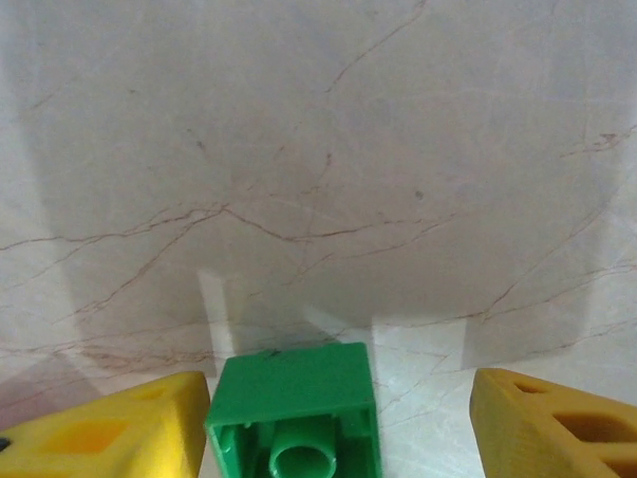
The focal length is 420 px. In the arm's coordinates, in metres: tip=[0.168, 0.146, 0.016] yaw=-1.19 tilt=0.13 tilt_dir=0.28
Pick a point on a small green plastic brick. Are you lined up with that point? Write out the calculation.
Small green plastic brick: at (292, 424)
Going straight down, the gripper lands at: (339, 392)
Offset right in the picture: about -0.010 m
Offset up in the picture: about 0.001 m
Picture right, in the arm's axes = (cos(yaw), sin(yaw)) = (cos(-1.19), sin(-1.19)) = (0.372, -0.928)
Picture up, in the arm's axes = (-sin(yaw), cos(yaw)) = (0.928, 0.372)
Move = offset right * picture right + offset up * picture up = -0.010 * (0.372, -0.928) + 0.001 * (0.928, 0.372) = (-0.003, 0.010) m
New position = tip + move = (0.168, 0.146) + (-0.003, 0.010) = (0.165, 0.156) m
Distance to move = sqrt((-0.003)^2 + 0.010^2) = 0.010 m
Lined up (within 0.02 m)? 0.010 < 0.02, so yes
